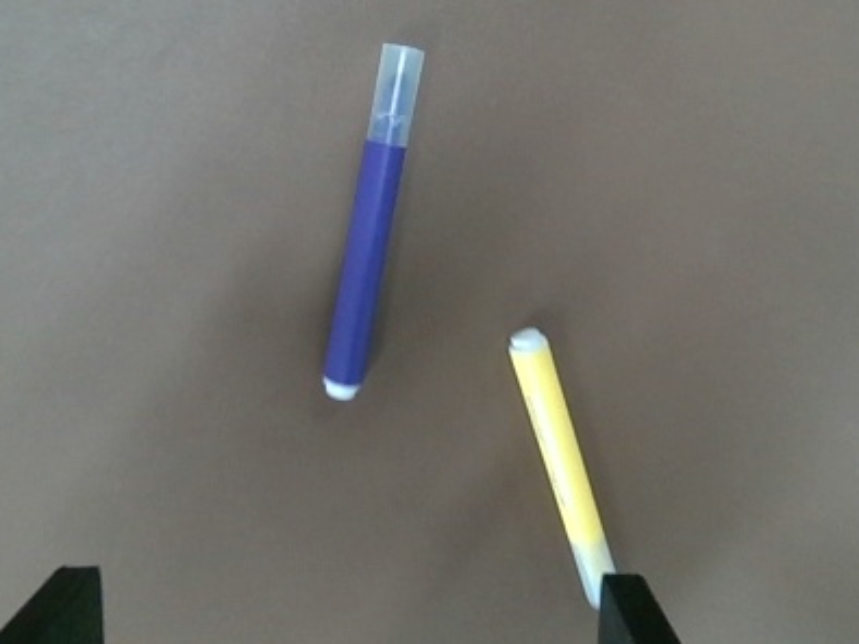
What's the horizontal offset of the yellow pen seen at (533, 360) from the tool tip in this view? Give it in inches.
2.4 to the right
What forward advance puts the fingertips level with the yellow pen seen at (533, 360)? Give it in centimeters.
17.2
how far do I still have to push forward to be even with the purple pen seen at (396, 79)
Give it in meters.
0.154
